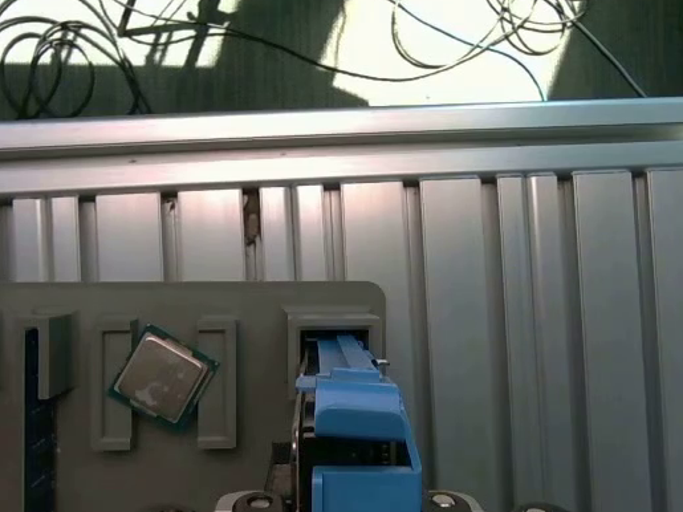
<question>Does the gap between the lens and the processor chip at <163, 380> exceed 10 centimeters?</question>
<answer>Yes</answer>
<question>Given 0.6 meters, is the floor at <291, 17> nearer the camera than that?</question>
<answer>No</answer>
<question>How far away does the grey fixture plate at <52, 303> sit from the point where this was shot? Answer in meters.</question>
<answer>Roughly 0.236 meters</answer>
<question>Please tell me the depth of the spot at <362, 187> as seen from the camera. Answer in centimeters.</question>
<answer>Roughly 26.4 centimeters</answer>
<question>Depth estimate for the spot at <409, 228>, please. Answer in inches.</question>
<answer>Roughly 10.5 inches</answer>
